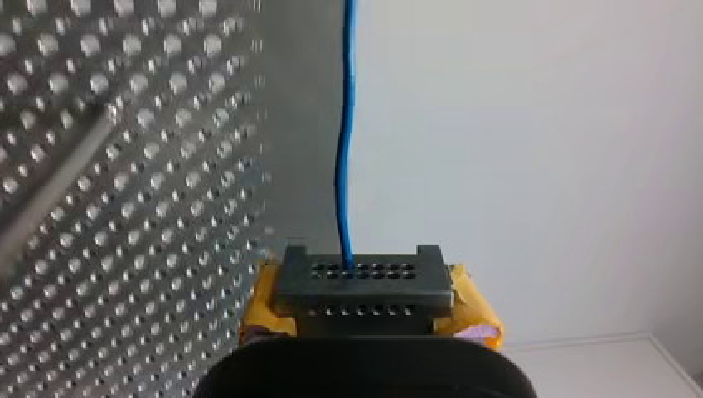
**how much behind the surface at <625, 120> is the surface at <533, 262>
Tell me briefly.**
My estimate is 19.2 cm.

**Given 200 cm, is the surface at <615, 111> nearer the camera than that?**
yes

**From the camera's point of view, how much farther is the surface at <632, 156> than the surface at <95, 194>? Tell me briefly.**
Something like 83.0 cm.

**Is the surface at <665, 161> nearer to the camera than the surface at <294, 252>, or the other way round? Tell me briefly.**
That's the surface at <294, 252>.

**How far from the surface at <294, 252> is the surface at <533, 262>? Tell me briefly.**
Estimated: 122.7 cm.

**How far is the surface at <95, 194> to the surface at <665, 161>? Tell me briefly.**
Roughly 122.4 cm.

